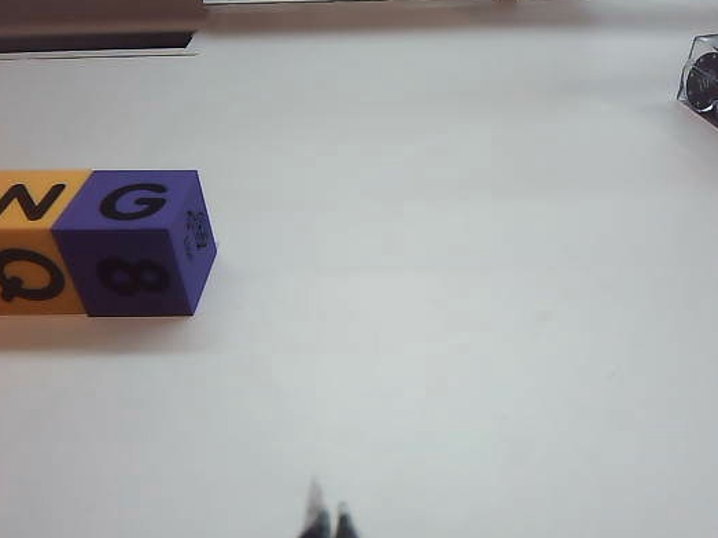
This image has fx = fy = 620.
(1) Can you estimate how far the orange block @ (18, 240) is from the purple block @ (136, 240)?
Solution: ~52 mm
(2) If I'm looking through this camera, how far away is the purple block @ (136, 240)?
Solution: ~276 mm
(3) Is it the orange block @ (18, 240) or the spot at pixel (596, 63) that's farther from the camera?
Solution: the spot at pixel (596, 63)
(4) In this picture, how far from the camera is the spot at pixel (312, 335)?
Solution: ~287 mm
(5) Quick one: depth of the spot at pixel (461, 426)?
Solution: ~242 mm
(6) does the spot at pixel (577, 295) sit further than 130 mm away from the lens
Solution: yes
